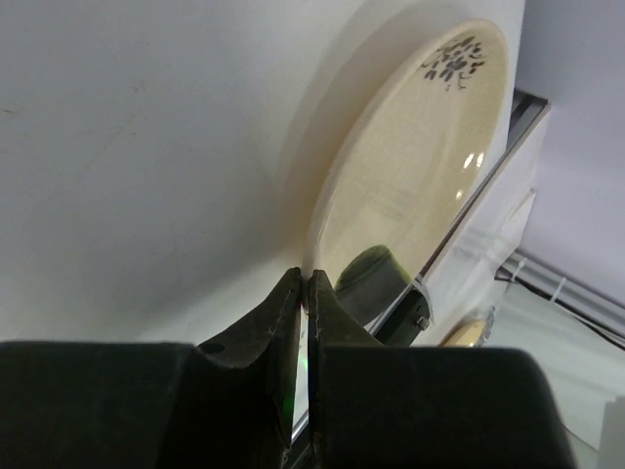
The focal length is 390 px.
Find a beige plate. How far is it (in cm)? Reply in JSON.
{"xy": [406, 165], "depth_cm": 19.3}
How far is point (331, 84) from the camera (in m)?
0.130
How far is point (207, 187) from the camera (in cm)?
11.3
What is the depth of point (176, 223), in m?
0.111
